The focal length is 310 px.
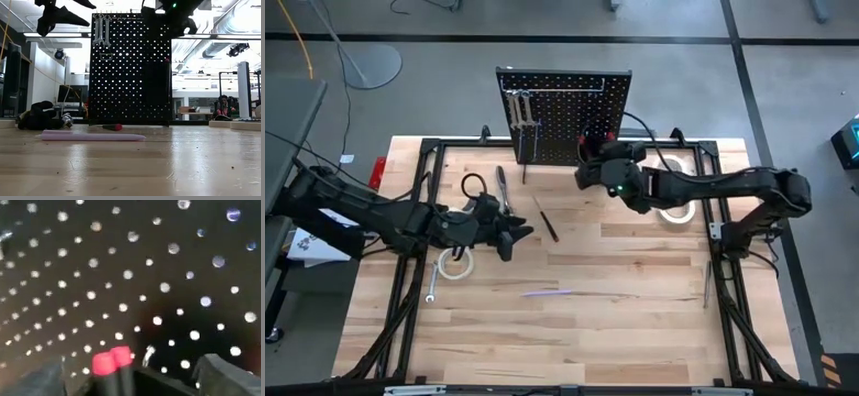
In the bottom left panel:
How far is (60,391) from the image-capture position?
9.2 cm

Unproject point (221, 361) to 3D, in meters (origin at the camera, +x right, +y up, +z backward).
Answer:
(0.028, -0.020, -0.100)

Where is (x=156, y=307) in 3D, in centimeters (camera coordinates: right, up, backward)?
(1.6, -0.6, -20.4)

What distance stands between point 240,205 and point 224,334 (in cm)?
7.4

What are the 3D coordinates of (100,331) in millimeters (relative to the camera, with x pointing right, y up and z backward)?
(-23, -25, -235)

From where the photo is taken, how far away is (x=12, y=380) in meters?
0.33

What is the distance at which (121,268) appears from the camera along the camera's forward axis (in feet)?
0.66

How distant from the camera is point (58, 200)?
0.651ft

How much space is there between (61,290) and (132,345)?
0.222 feet

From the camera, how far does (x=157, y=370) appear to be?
0.738 ft

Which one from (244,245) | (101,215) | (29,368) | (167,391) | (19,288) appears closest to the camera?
(244,245)

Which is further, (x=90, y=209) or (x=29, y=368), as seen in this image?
(x=29, y=368)

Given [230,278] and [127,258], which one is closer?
[230,278]

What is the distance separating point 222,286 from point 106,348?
10.4 cm

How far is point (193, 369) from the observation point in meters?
0.21

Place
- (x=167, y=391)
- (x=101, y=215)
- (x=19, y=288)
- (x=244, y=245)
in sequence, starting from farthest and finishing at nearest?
(x=19, y=288)
(x=167, y=391)
(x=101, y=215)
(x=244, y=245)

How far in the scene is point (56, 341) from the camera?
26.5 cm

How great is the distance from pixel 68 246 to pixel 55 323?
0.07 meters

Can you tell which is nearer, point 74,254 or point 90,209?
point 90,209

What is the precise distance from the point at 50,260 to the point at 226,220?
0.12m

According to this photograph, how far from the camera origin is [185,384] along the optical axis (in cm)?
21.8

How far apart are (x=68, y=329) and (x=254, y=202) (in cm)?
16.3
